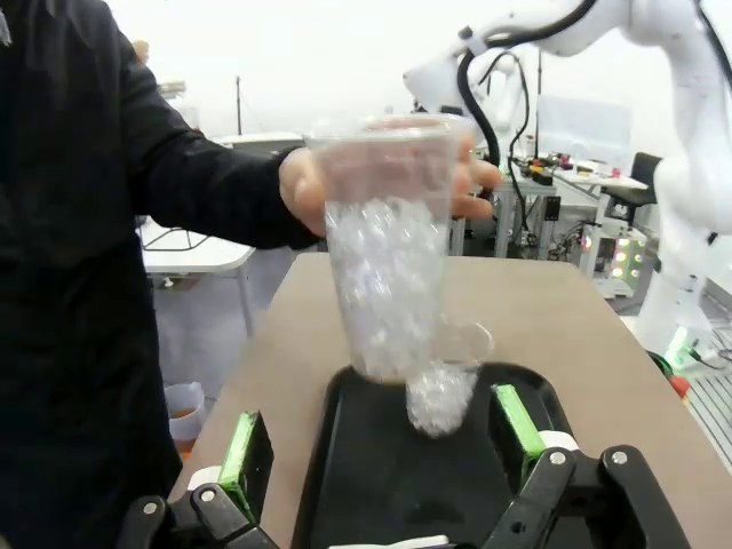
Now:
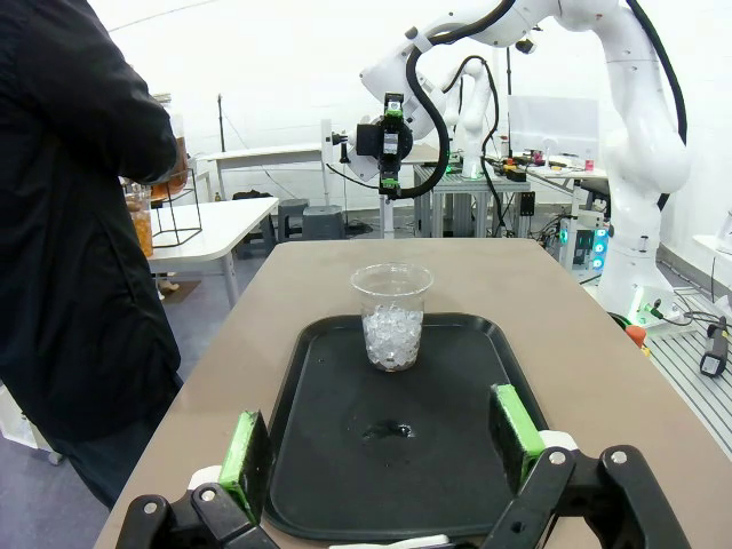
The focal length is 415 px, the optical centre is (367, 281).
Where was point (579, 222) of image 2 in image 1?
[603, 230]
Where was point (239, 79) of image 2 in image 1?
[259, 61]
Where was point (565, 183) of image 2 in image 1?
[591, 189]
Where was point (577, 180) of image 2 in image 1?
[603, 187]
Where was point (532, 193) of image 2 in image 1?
[558, 198]
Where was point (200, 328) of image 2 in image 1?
[209, 318]
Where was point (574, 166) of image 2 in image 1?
[601, 172]
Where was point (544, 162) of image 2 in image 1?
[572, 167]
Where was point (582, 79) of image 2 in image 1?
[610, 81]
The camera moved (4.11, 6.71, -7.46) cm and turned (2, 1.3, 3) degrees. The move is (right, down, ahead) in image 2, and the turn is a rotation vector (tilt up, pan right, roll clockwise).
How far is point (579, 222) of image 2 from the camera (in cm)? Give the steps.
Match in image 1: (603, 230)
Lens distortion: too large to triangulate
Depth by eye ≈ 253.1 cm
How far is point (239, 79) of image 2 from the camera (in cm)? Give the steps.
Match in image 1: (259, 61)
Lens distortion: too large to triangulate
Depth by eye ≈ 365.3 cm
